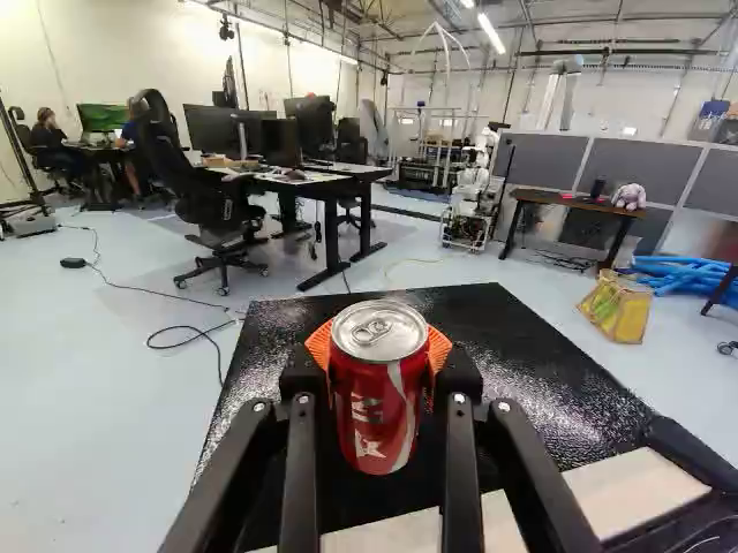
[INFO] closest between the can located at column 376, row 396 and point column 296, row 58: The can located at column 376, row 396
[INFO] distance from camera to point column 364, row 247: 8.7 ft
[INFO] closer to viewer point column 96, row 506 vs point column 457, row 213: Point column 96, row 506
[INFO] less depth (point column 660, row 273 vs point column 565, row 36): Point column 660, row 273
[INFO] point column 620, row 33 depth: 16.4 ft
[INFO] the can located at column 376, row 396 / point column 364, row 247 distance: 8.4 ft
